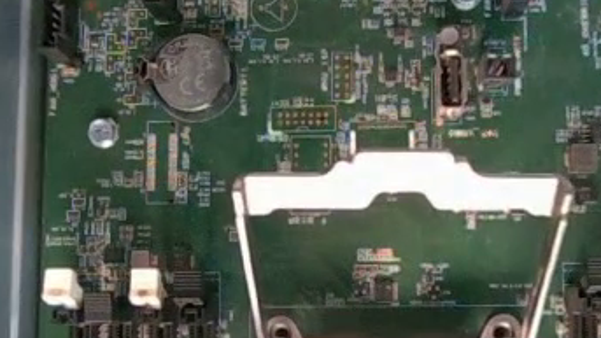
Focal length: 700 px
how wide the round coin battery is?
[A] 4.6 centimetres [B] 2.2 centimetres [C] 9.5 centimetres [D] 19.7 centimetres
[B] 2.2 centimetres
